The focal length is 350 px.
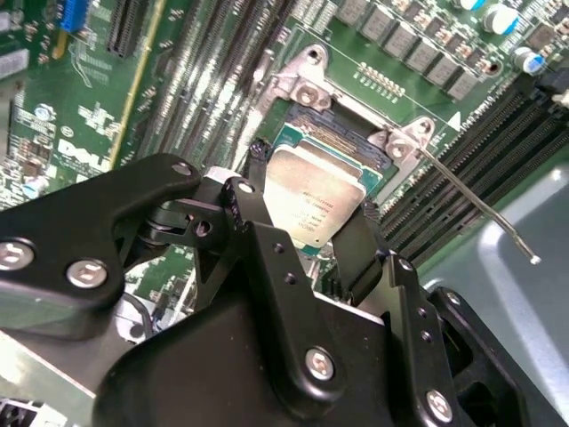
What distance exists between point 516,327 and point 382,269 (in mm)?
74

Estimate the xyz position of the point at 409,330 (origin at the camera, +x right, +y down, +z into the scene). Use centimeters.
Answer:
(3.1, 2.9, 8.7)

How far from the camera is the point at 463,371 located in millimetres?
98

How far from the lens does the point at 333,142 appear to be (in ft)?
0.507

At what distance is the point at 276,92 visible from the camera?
0.477 ft

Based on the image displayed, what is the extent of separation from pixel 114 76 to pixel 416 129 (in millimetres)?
131

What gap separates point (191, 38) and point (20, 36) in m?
0.055

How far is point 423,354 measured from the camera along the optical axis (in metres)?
0.081

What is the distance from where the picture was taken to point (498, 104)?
0.466 feet

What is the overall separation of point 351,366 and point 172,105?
0.125 meters

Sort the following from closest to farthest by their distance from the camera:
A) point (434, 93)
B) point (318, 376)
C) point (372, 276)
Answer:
point (318, 376) → point (372, 276) → point (434, 93)

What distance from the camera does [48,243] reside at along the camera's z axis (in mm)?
64

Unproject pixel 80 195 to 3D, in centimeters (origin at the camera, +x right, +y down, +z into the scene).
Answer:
(-4.5, -0.4, 7.8)

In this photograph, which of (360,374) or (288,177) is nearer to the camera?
(360,374)

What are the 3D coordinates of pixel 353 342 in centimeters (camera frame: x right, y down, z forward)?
(1.7, 3.1, 8.3)

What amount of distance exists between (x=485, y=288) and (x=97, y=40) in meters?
0.201

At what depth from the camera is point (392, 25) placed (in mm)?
126

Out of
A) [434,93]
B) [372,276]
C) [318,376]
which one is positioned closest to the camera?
[318,376]

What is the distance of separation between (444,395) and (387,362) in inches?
0.54

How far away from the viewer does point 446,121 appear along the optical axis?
148 millimetres

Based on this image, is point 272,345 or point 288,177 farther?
point 288,177

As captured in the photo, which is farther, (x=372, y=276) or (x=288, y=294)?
(x=372, y=276)

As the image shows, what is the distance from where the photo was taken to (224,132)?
0.518 ft
